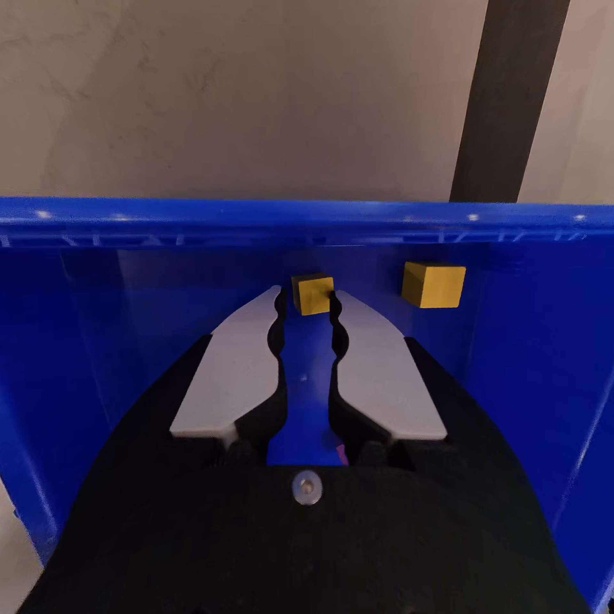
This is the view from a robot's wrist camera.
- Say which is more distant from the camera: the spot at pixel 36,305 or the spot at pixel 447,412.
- the spot at pixel 36,305
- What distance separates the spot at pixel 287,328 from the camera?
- around 172 millimeters
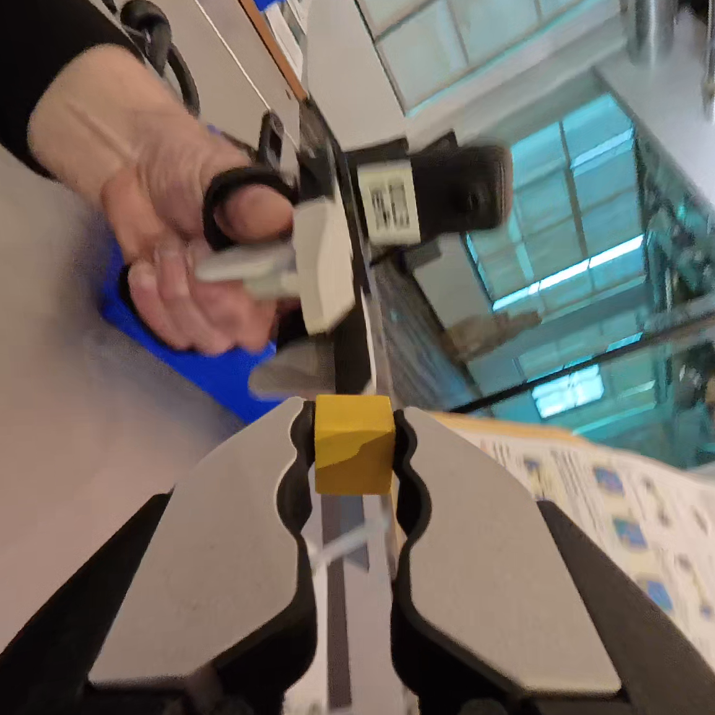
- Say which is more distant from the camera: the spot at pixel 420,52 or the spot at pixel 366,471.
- the spot at pixel 420,52
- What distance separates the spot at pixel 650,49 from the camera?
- around 4526 millimeters
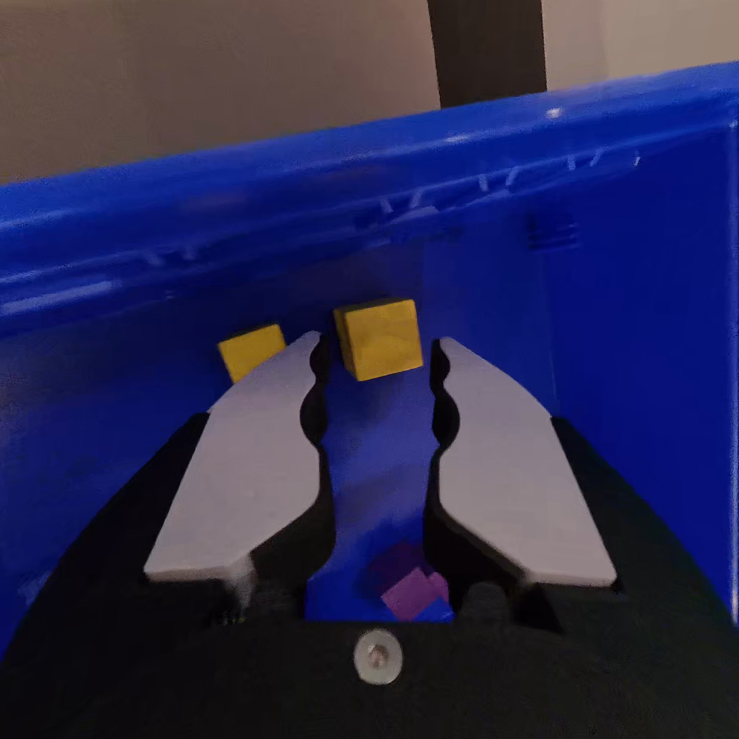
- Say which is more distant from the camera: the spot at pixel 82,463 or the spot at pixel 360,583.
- the spot at pixel 360,583
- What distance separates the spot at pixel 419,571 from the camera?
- around 179 millimeters
